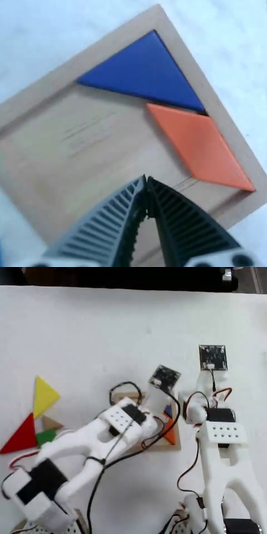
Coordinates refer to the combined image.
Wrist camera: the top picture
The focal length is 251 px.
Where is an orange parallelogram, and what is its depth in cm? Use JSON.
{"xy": [198, 147], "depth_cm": 12.9}
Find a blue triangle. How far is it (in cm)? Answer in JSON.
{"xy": [145, 72], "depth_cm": 12.5}
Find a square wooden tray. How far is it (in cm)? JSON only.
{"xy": [235, 153], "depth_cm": 13.3}
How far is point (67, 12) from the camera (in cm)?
12.9
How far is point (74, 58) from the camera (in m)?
0.12
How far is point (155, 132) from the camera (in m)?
0.14
